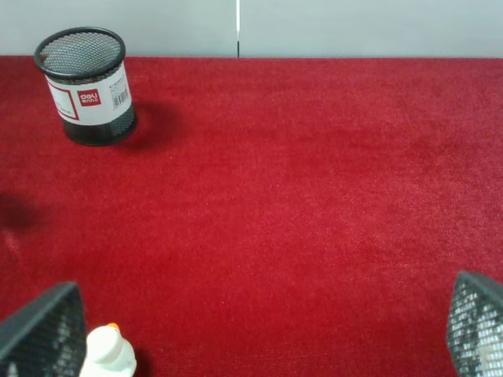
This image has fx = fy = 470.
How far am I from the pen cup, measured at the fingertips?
It's 42cm.
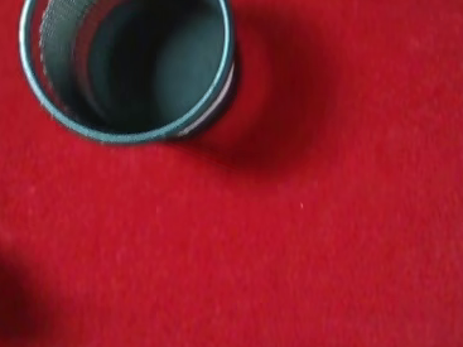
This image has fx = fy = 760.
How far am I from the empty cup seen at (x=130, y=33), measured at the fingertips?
It's 30cm.
